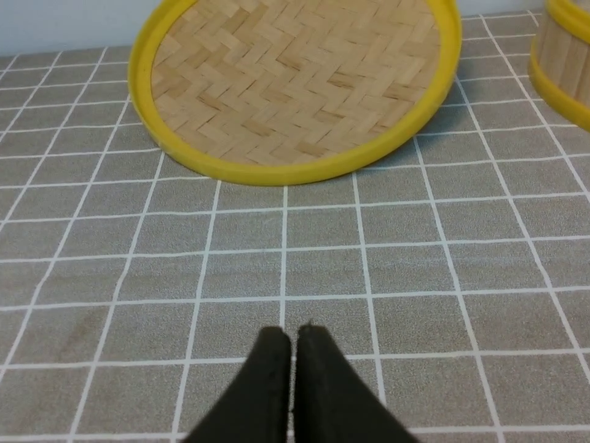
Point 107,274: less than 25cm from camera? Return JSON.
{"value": false}

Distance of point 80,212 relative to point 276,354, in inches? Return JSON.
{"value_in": 12}

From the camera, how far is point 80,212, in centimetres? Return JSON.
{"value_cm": 38}

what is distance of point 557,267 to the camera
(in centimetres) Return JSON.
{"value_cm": 31}

